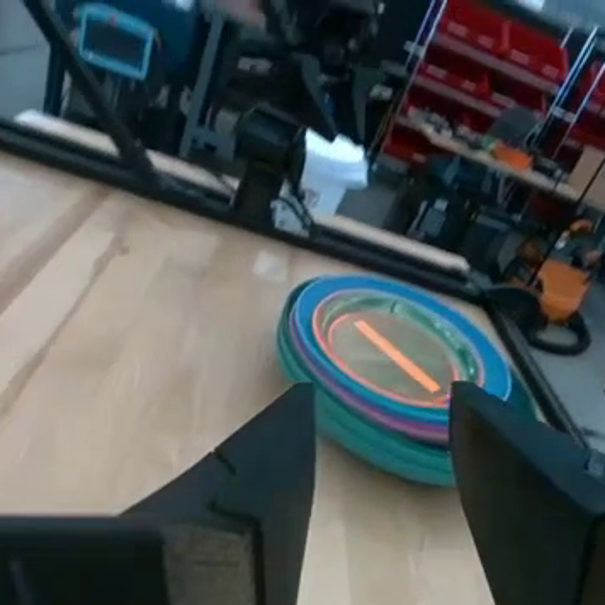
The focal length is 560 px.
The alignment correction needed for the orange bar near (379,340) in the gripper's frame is 3.6 cm to the right and 14.8 cm down.
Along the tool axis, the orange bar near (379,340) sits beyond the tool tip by 36.7 cm.
